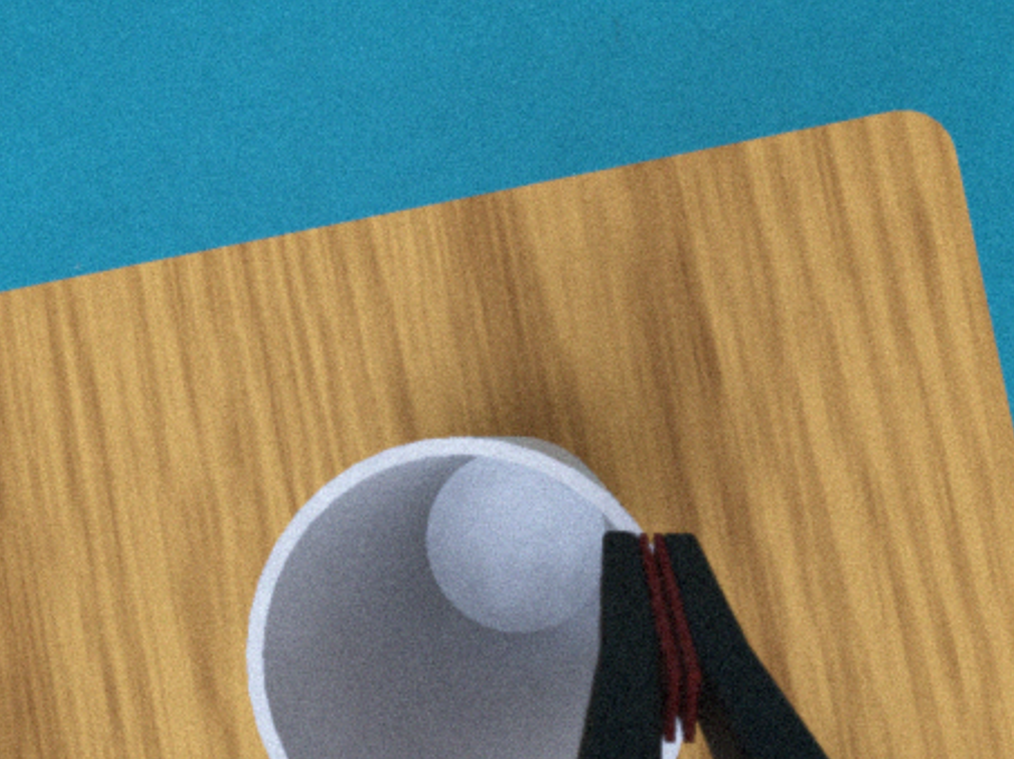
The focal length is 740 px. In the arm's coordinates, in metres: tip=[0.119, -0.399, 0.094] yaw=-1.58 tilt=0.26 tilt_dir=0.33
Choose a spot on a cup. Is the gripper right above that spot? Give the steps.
Cup: pixel (435, 641)
Spot straight below the gripper: (631, 451)
Error right in the image ~ -0.049 m
Error up in the image ~ -0.046 m
Image right, in the arm's axes = (cos(yaw), sin(yaw)) = (cos(-1.58), sin(-1.58)) = (-0.009, -1.000)
Image up, in the arm's axes = (-sin(yaw), cos(yaw)) = (1.000, -0.009)
Move = error right * image right + error up * image up = -0.049 * (-0.009, -1.000) + (-0.046) * (1.000, -0.009) = (-0.046, 0.049) m
New position = tip + move = (0.119, -0.399) + (-0.046, 0.049) = (0.073, -0.350) m
Length of the move = sqrt((-0.046)**2 + 0.049**2) = 0.067 m
Lined up (within 0.02 m)? 0.067 >= 0.02, so no
